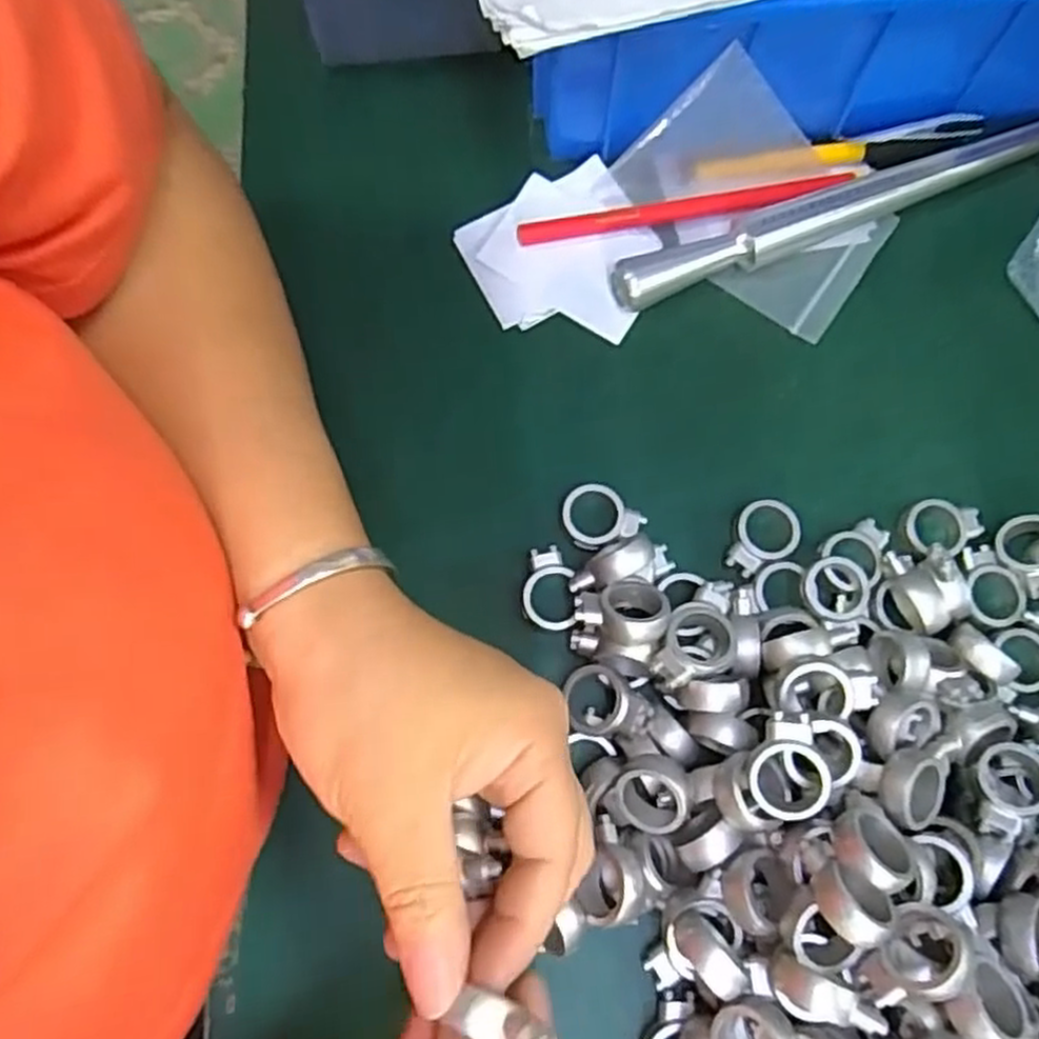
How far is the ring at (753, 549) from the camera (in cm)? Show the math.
Endpoints: (755, 500), (755, 573)
Real size ≈ 3.0 cm
Size in pixels = 573 - 500 = 73 px
Focal length ≈ 780 px
Depth = focal length * real size / size in pixels = 780 * 3.0 / 73 = 32.1 cm
